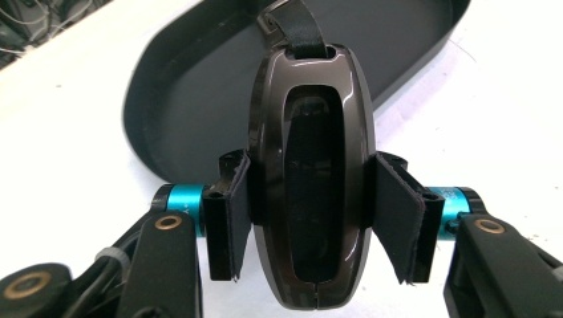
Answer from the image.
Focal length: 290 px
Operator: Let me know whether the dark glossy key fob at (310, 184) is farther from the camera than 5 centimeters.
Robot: Yes.
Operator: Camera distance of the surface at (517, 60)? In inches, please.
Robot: 8.9 inches.
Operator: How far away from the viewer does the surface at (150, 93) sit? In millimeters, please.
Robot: 231 millimeters.
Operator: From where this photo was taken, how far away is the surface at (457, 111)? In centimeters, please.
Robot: 21.5 centimeters.
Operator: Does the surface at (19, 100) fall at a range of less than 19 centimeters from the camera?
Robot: No.
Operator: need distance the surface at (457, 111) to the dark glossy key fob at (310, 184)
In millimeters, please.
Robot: 187 millimeters.
